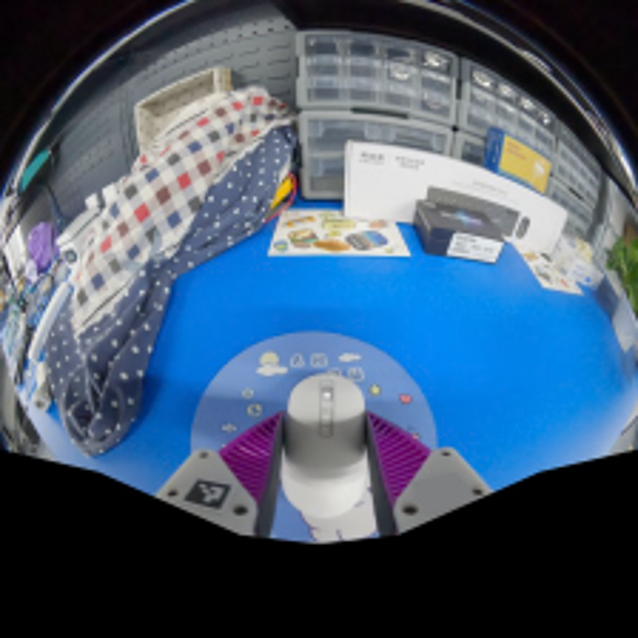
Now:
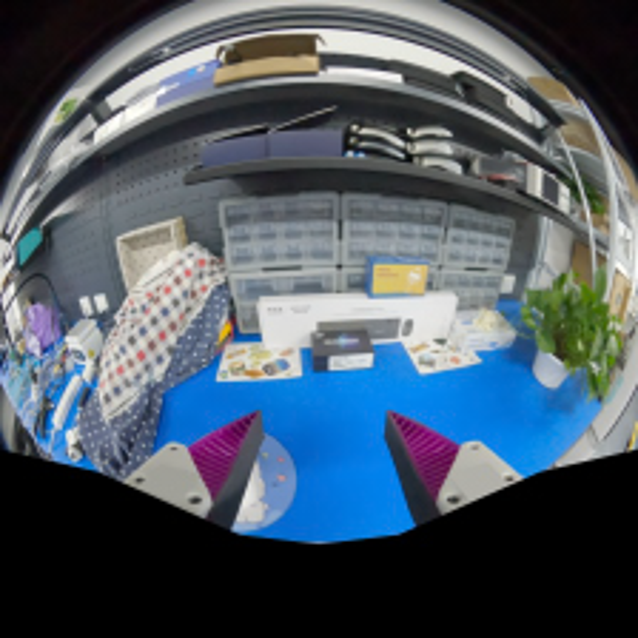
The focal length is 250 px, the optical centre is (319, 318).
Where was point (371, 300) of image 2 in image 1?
[496, 177]
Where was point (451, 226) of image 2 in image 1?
[560, 139]
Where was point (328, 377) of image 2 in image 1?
[446, 263]
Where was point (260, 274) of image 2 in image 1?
[348, 115]
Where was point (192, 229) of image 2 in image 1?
[242, 81]
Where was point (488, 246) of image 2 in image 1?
[584, 176]
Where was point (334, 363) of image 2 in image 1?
[456, 244]
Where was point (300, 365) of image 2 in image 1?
[403, 243]
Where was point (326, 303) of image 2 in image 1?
[444, 162]
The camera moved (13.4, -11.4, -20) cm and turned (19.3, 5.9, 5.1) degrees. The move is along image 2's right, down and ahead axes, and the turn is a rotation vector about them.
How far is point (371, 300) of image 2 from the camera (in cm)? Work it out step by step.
Same point in image 1: (496, 177)
Lens distortion: too large to triangulate
Depth ≈ 59.8 cm
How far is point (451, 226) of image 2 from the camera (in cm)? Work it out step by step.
Same point in image 1: (560, 139)
Lens distortion: too large to triangulate
Depth ≈ 56.9 cm
